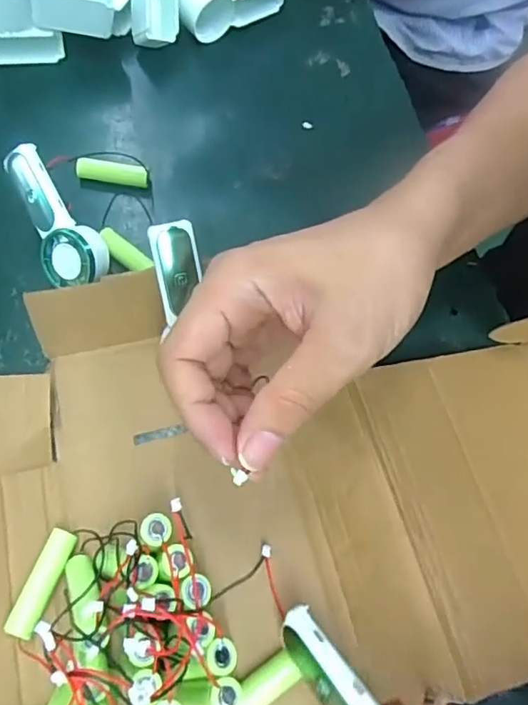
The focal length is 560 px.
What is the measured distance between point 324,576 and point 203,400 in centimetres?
14.0

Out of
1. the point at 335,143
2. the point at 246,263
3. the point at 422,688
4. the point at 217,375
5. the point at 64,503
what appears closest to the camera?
the point at 246,263

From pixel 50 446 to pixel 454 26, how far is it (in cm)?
62.6

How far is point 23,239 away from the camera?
357 mm

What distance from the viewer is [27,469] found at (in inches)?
12.18

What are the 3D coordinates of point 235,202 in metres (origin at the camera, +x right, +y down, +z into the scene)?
(-0.021, -0.106, 0.387)

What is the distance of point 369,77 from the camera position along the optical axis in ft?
1.423

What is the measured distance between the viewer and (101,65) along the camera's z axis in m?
0.419

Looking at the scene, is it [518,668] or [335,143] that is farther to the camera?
[335,143]

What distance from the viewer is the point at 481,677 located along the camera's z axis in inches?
11.13

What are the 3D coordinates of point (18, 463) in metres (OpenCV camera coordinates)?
(-0.134, 0.060, 0.306)

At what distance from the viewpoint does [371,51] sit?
1.447 feet

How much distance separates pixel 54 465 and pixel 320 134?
0.290m

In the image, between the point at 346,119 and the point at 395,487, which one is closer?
the point at 395,487

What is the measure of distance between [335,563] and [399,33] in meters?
0.613

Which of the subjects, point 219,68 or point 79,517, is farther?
point 219,68

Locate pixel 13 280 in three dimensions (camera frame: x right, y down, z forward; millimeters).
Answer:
(-160, -46, 348)

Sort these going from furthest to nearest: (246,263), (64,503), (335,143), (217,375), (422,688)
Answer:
(335,143)
(64,503)
(422,688)
(217,375)
(246,263)

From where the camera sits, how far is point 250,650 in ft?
0.994

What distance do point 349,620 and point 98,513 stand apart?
0.141 meters

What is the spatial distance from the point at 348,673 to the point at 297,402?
120 mm

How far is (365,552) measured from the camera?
30.4 centimetres

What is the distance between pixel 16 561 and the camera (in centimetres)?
29.3
